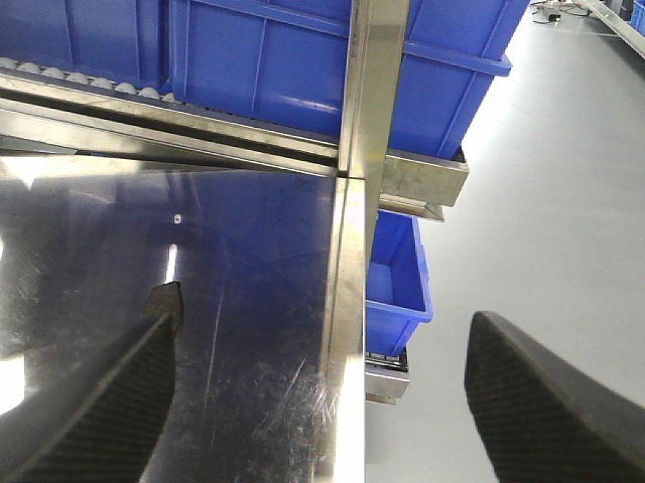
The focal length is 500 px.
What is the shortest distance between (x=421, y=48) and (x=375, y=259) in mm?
833

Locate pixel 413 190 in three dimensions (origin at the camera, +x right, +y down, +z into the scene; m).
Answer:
(0.128, -0.049, 0.707)

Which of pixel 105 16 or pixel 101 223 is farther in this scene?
pixel 105 16

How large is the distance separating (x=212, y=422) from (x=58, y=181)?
0.38 meters

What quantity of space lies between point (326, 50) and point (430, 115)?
0.18 metres

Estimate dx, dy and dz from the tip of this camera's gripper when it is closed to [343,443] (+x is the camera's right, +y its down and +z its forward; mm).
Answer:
(14, 128, 241)

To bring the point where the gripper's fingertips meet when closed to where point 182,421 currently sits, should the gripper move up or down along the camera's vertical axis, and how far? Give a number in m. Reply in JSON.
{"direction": "down", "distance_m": 0.111}

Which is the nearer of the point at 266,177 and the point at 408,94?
the point at 266,177

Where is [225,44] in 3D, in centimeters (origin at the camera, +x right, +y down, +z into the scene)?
(-13.7, -25.2, 69.6)

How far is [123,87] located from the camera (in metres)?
0.70

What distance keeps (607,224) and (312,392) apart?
183.8 centimetres

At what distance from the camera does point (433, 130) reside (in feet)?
2.48

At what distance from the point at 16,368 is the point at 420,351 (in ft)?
3.94

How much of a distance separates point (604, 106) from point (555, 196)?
95.1 cm

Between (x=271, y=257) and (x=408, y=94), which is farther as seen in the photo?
(x=408, y=94)

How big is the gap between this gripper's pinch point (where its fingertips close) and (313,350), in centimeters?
32.0

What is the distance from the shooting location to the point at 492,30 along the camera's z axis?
0.66 m

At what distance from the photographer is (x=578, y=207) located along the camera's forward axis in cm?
196.4

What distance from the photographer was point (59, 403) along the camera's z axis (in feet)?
0.27

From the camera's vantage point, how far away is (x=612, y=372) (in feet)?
4.84

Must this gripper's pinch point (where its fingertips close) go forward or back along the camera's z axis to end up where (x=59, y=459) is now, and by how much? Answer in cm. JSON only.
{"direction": "back", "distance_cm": 5.7}

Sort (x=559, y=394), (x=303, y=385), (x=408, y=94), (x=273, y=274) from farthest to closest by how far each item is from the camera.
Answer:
(x=408, y=94), (x=273, y=274), (x=303, y=385), (x=559, y=394)

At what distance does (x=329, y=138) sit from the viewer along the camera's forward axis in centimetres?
67.3

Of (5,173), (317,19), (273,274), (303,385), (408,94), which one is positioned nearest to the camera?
(303,385)

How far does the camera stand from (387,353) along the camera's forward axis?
118.9 cm

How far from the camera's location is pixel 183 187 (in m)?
0.62

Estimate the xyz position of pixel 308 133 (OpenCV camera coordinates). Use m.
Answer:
(-0.020, -0.126, 0.677)
